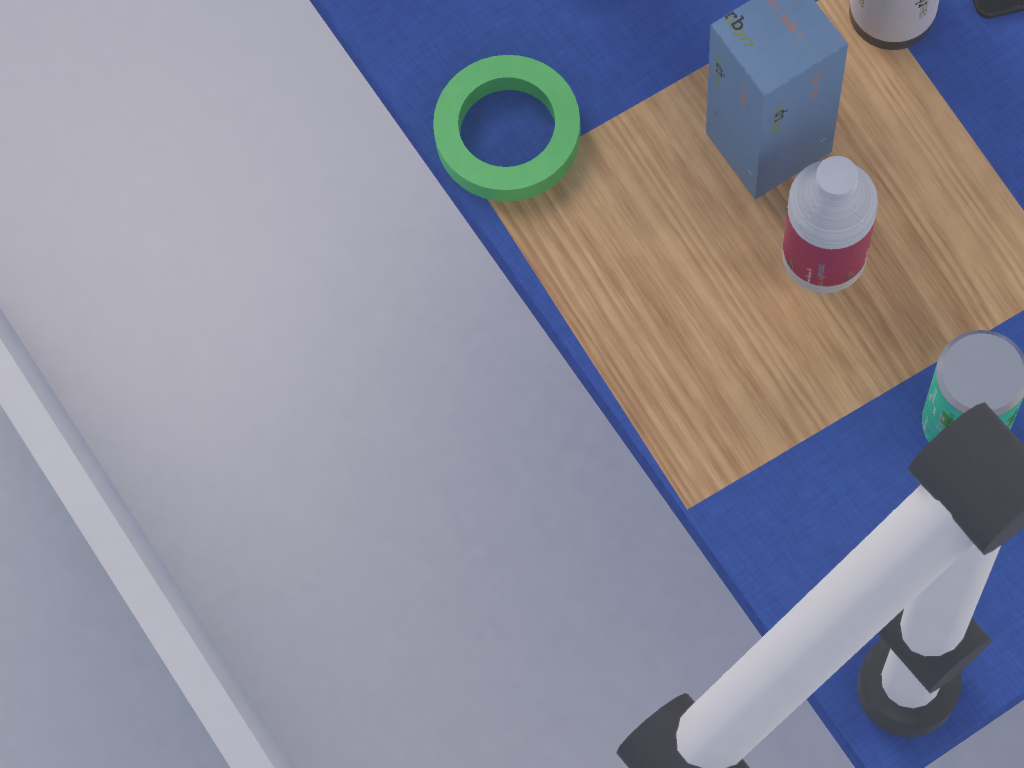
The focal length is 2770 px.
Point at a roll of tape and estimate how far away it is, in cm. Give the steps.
Pixel: (496, 80)
Edges: (499, 56), (515, 200)
Apparent size = √((515 - 499)² + (200 - 56)²) = 145 px
Real size ≈ 11.8 cm
Depth = focal length · real size / apparent size = 2770 · 11.8 / 145 = 225.4 cm
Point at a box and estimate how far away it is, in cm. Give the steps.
Pixel: (774, 89)
Edges: (707, 96), (838, 102)
Apparent size = √((838 - 707)² + (102 - 96)²) = 131 px
Real size ≈ 10.0 cm
Depth = focal length · real size / apparent size = 2770 · 10.0 / 131 = 211.5 cm
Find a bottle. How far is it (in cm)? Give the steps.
Pixel: (829, 225)
Edges: (786, 217), (872, 231)
Apparent size = √((872 - 786)² + (231 - 217)²) = 87 px
Real size ≈ 6.3 cm
Depth = focal length · real size / apparent size = 2770 · 6.3 / 87 = 200.6 cm
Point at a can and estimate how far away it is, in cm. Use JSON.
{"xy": [975, 380], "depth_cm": 197.6}
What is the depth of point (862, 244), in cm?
205.8
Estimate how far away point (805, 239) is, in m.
2.043
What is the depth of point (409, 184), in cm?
309.4
